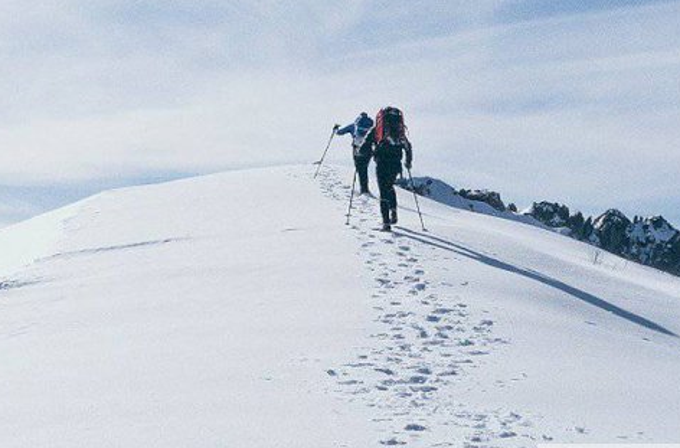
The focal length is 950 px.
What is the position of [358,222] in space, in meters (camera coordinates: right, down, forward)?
(0.34, -0.03, 17.65)

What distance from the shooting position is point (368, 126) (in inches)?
751

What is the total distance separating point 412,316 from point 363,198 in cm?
1168

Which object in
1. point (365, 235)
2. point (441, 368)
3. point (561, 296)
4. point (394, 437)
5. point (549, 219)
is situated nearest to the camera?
point (394, 437)

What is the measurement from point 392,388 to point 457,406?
0.67 m

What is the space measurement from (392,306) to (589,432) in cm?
470

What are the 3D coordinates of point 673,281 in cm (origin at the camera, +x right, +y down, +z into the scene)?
(693, 119, 1991)

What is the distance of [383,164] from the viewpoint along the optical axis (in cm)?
1647

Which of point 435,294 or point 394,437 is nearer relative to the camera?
point 394,437

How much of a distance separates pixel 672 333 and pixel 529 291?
1833 millimetres

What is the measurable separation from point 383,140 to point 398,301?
6.11m

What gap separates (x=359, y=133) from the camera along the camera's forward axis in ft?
63.1

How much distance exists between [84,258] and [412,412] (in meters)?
10.2

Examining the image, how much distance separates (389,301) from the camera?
10.9m

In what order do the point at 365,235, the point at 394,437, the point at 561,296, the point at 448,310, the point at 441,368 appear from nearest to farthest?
the point at 394,437
the point at 441,368
the point at 448,310
the point at 561,296
the point at 365,235

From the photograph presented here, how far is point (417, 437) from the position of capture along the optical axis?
5943 mm

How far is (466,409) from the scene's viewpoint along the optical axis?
6.63 m

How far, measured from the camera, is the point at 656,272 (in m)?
21.4

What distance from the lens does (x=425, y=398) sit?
22.8 ft

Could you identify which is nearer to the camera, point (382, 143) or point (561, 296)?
point (561, 296)

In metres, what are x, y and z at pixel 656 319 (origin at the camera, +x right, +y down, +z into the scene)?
(4.24, 1.27, 12.86)

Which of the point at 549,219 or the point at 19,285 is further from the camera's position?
the point at 549,219

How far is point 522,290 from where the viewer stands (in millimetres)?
12298
